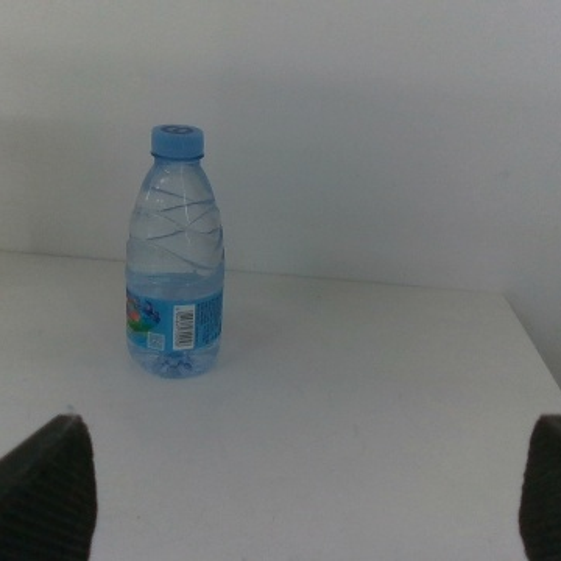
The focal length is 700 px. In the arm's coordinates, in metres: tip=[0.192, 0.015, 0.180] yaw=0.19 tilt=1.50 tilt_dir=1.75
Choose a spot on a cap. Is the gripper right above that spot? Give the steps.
Cap: at (176, 139)
Spot straight below the gripper: below the image
Gap right in the image ≈ -0.063 m
Gap up in the image ≈ 0.325 m
Image right, in the arm's axes = (cos(yaw), sin(yaw)) = (cos(0.19), sin(0.19)) = (0.982, 0.189)
Image up, in the arm's axes = (-sin(yaw), cos(yaw)) = (-0.189, 0.982)
Move = gap right × image right + gap up × image up = -0.063 × (0.982, 0.189) + 0.325 × (-0.189, 0.982) = (-0.123, 0.307) m
New position = tip + move = (0.192, 0.015) + (-0.123, 0.307) = (0.069, 0.322) m
Distance to move = √((-0.123)² + 0.307²) = 0.331 m
Lined up (within 0.02 m)? 0.331 ≥ 0.02, so no
